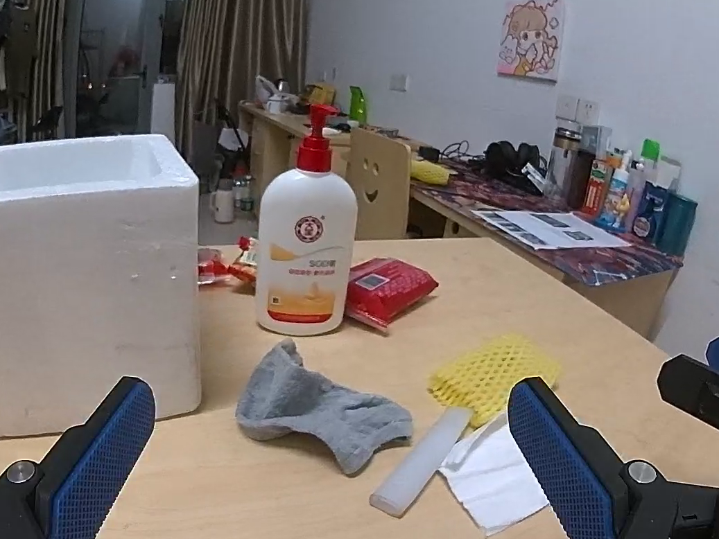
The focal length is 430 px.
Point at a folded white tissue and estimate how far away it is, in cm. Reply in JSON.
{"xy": [498, 474], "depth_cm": 23.6}
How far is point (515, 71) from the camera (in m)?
1.328
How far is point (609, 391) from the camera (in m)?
0.329
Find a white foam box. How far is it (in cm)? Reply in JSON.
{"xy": [64, 274], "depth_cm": 19.1}
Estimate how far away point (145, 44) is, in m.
3.069
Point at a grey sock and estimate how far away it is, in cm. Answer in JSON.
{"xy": [321, 409], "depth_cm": 27.5}
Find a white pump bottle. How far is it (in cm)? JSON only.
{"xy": [307, 246], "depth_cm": 34.0}
